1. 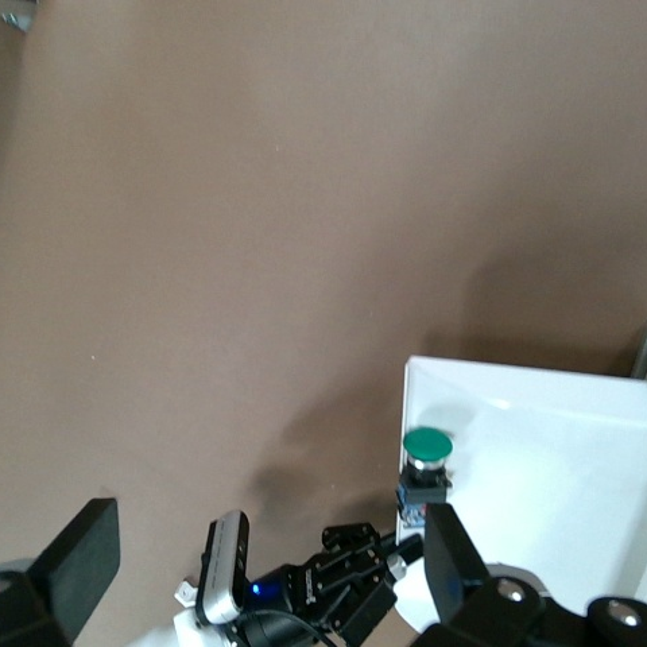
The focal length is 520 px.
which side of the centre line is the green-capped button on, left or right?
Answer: right
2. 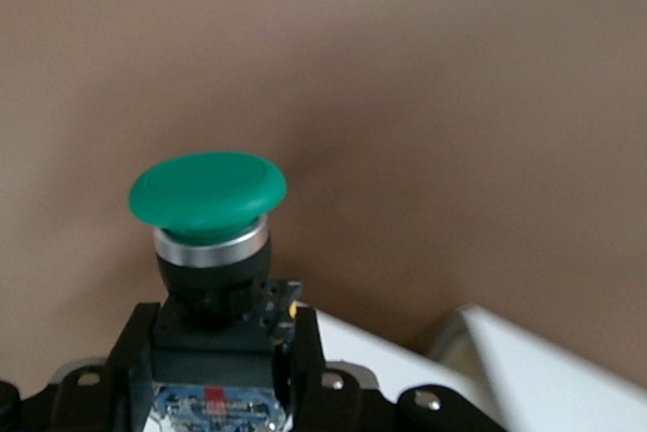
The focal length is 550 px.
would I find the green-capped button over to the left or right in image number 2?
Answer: left
